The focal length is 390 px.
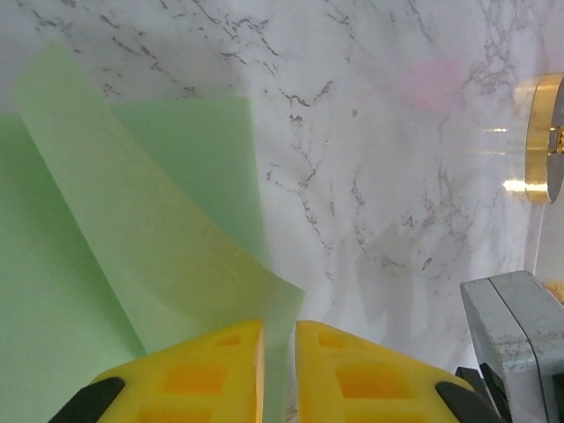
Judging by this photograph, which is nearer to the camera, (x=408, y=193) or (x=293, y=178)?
(x=293, y=178)

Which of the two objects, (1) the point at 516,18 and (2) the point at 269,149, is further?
(1) the point at 516,18

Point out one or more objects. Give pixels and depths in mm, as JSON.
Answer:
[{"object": "paper", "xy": [130, 239], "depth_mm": 93}]

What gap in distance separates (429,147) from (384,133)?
0.191ft

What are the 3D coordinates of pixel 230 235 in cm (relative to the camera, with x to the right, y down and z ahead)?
(-1.7, 0.8, 12.7)

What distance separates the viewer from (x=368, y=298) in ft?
0.657

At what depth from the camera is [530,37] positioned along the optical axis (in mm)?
389

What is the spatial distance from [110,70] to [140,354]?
0.245ft

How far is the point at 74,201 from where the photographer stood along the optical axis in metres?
0.085

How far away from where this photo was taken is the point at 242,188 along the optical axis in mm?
128

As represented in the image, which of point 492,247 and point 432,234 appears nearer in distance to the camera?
point 432,234

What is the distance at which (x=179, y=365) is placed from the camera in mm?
68

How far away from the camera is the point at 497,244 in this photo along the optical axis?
38.4 centimetres

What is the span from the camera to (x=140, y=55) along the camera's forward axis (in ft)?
0.321

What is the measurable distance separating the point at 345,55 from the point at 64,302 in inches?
5.36

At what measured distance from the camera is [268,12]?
5.05 inches

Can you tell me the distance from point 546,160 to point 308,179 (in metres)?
0.388

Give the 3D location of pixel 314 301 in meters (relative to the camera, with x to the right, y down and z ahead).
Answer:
(0.014, 0.038, 0.165)
